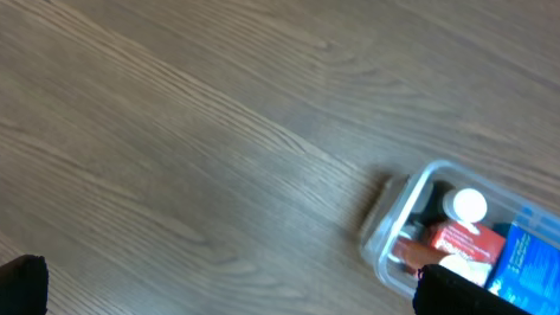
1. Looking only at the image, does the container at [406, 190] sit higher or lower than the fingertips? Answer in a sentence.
The container at [406, 190] is higher in the image.
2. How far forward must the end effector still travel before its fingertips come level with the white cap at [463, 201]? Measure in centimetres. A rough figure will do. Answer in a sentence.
The white cap at [463, 201] lies ahead of the gripper tips, along the gripper axis, by 21 cm.
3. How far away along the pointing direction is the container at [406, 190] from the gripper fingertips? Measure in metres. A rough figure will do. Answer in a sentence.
The container at [406, 190] lies ahead of the gripper tips, along the gripper axis, by 0.24 m.
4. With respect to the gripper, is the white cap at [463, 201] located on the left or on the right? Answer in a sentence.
Relative to the end effector, the white cap at [463, 201] falls on the right.
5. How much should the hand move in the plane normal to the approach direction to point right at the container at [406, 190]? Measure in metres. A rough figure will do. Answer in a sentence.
The sideways and vertical offset from the gripper's axis to the container at [406, 190] is 0.17 m right and 0.13 m down.
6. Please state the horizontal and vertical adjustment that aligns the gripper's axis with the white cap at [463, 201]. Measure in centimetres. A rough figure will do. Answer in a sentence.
The in-plane displacement from the gripper axis to the white cap at [463, 201] amounts to 21 cm right and 13 cm down.
